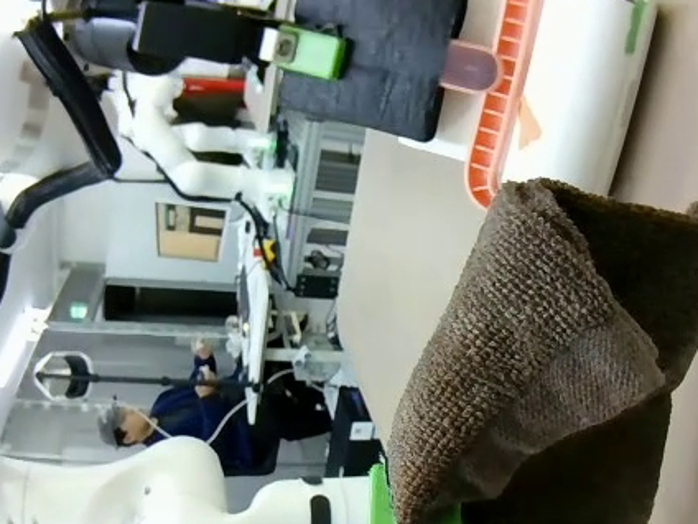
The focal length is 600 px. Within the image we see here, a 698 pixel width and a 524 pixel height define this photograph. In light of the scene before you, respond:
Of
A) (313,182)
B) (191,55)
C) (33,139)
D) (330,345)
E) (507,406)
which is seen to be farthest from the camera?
(330,345)

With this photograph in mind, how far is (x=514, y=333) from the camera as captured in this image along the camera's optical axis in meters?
0.107

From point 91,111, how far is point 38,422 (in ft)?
13.217

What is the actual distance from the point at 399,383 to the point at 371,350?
9.6 centimetres

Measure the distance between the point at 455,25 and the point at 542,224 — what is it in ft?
0.661

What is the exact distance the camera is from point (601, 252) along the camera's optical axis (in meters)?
0.131

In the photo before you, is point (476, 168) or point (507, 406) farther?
point (476, 168)

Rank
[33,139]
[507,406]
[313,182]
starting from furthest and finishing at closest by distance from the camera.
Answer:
[313,182] > [33,139] > [507,406]

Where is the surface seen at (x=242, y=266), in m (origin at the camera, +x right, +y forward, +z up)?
(-0.461, 2.590, -0.014)

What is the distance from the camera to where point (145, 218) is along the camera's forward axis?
5097 millimetres

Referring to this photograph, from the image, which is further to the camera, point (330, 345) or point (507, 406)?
point (330, 345)

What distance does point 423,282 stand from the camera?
514mm

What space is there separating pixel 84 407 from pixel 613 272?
4410 millimetres

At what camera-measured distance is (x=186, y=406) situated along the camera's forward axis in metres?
2.455

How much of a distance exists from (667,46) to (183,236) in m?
2.821

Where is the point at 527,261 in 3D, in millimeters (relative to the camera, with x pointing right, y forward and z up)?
(33, 108, 0)

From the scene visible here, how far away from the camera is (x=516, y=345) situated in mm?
107

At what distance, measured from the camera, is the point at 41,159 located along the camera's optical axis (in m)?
0.394

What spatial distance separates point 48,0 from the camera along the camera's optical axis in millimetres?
308

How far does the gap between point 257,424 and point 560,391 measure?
2316 millimetres

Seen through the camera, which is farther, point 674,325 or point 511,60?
point 511,60

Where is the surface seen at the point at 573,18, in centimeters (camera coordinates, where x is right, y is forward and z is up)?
(9.5, 23.5, 10.8)

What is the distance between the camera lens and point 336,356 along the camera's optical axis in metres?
2.294
